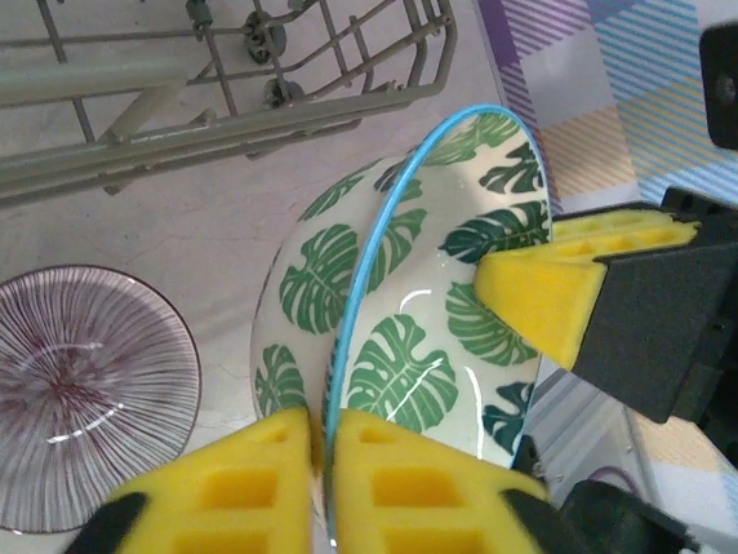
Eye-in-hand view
Query: does the gripper need to shift right to line up with the green-leaf bowl at 428,362
A. Yes B. No
Result: A
Query: Can you see if the purple-lined bowl at 56,391 is left of the fingertips?
A. Yes B. No
Result: A
Query: How far is the purple-lined bowl at 56,391 beyond where the jaws currently end, along the gripper axis?
A. 27.3 cm B. 12.8 cm C. 123.6 cm D. 58.1 cm
Result: B
